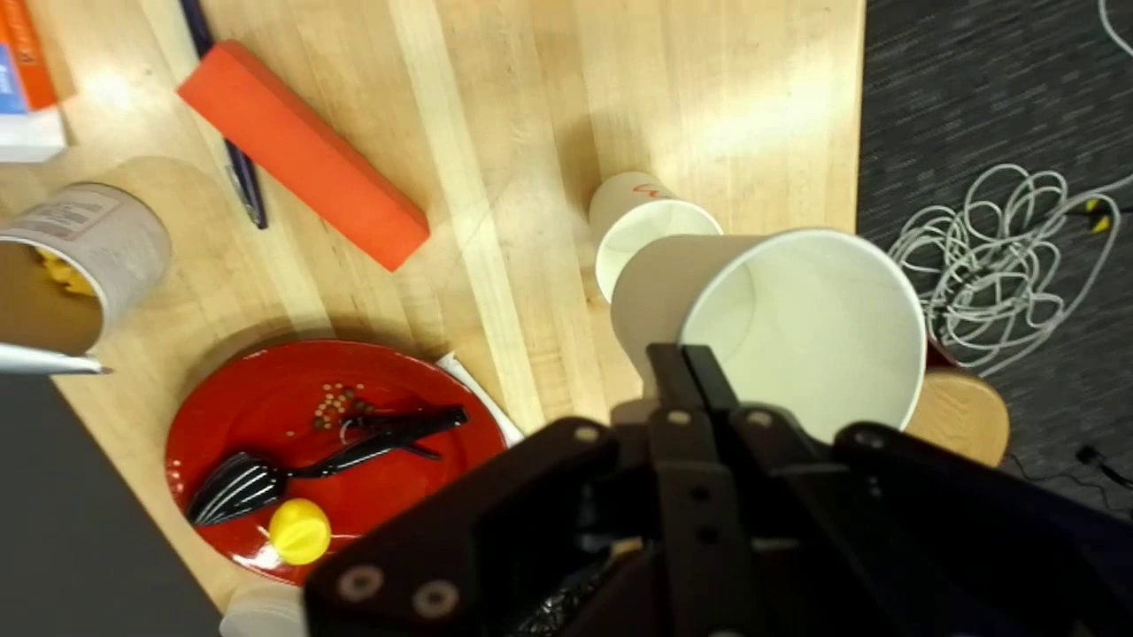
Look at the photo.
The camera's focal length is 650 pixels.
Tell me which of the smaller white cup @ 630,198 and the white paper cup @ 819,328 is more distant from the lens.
the smaller white cup
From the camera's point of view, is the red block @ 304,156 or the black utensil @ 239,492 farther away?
the black utensil
